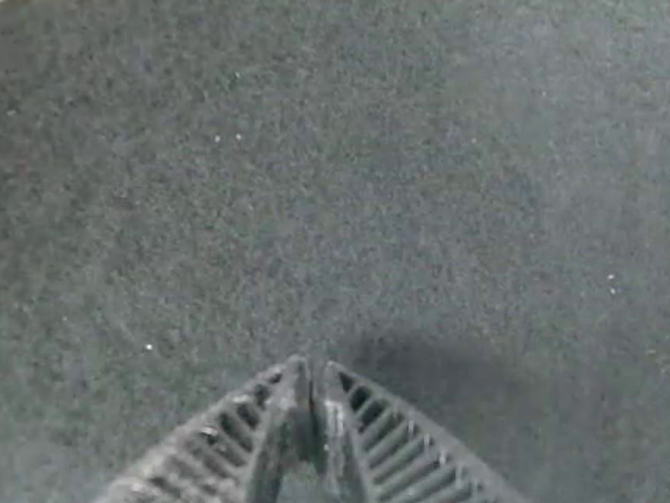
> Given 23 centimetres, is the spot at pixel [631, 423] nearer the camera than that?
yes
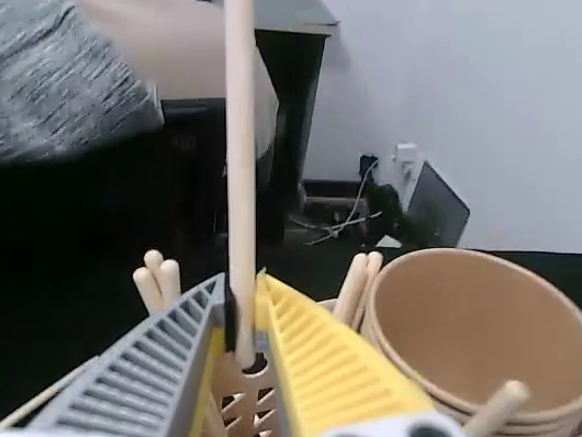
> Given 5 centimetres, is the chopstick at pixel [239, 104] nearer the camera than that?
no
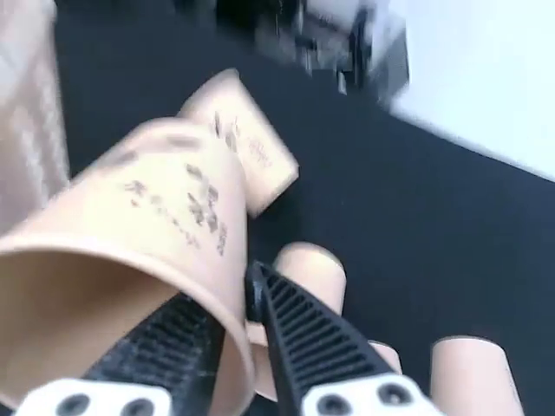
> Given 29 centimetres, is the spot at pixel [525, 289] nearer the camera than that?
no
